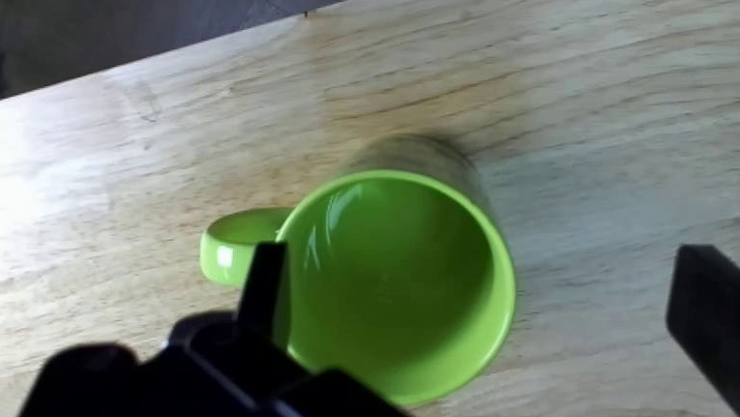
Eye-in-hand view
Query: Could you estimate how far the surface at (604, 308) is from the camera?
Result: Maybe 33.7 centimetres.
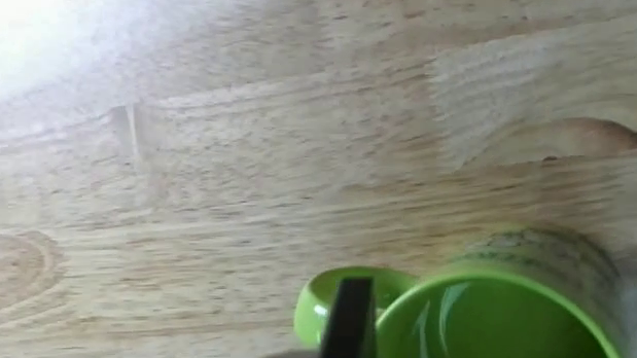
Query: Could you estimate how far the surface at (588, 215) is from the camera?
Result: Maybe 29.1 centimetres.
